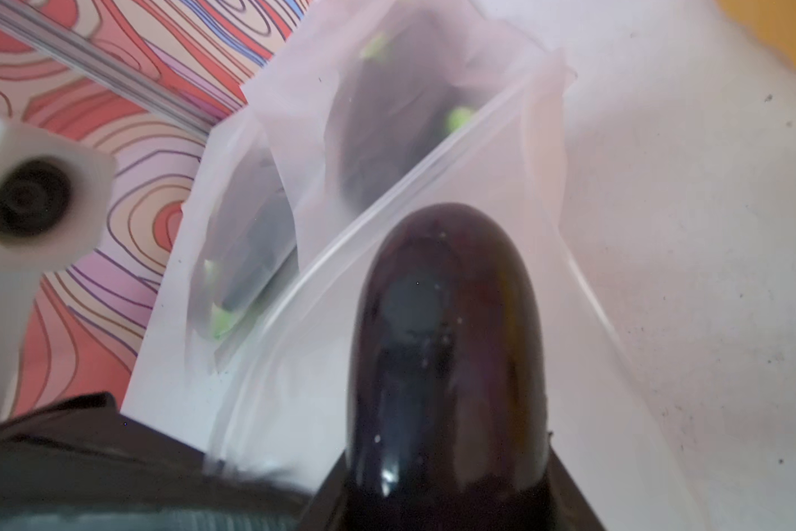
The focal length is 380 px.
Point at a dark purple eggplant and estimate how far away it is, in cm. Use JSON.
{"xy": [445, 398], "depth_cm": 7.5}
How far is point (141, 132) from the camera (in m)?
0.639
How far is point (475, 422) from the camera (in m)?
0.074
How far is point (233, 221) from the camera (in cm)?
39.7
